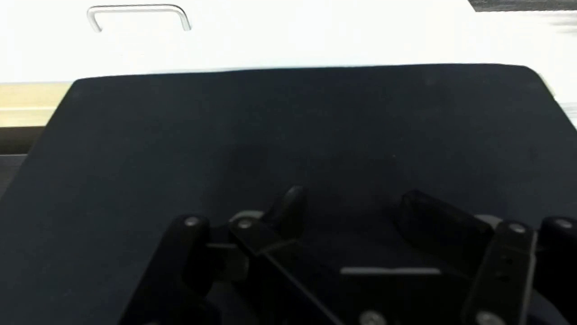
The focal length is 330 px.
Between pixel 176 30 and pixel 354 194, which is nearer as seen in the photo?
pixel 354 194

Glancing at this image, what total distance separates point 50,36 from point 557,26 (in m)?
1.501

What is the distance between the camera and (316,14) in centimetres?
38.7

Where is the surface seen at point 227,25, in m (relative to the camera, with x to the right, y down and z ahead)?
(-0.073, -0.161, 0.386)

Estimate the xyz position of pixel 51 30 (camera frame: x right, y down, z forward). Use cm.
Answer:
(-27.5, -15.3, 38.1)

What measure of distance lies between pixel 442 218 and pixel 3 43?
478 mm

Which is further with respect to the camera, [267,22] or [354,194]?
[267,22]

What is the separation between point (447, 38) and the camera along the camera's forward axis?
0.359 metres

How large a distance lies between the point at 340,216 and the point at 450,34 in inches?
12.91

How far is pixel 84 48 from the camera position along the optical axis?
37.7 cm

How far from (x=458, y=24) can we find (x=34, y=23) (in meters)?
0.485

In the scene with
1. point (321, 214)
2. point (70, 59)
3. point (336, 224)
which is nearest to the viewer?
point (336, 224)

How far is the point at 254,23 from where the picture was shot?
0.387 metres

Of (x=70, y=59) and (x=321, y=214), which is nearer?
(x=321, y=214)

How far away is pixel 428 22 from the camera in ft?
1.232

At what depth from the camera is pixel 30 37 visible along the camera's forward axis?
1.231 ft

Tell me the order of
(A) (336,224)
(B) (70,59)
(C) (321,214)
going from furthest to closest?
(B) (70,59) > (C) (321,214) > (A) (336,224)

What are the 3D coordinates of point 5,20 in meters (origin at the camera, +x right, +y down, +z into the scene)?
(-0.331, -0.167, 0.386)

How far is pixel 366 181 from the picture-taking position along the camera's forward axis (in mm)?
152

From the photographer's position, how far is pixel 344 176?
15.5 centimetres

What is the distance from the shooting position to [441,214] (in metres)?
0.108

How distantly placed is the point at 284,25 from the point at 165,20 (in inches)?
5.28

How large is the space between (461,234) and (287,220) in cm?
5.4
